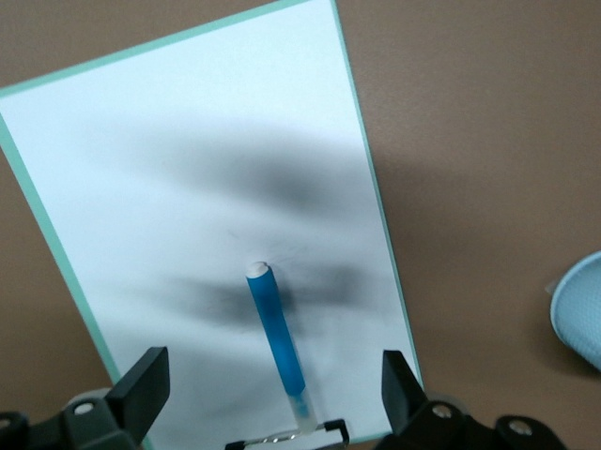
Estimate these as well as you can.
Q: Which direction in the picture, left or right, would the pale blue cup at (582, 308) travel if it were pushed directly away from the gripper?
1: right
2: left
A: 1
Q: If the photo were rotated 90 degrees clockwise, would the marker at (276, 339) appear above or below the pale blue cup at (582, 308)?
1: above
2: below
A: 1
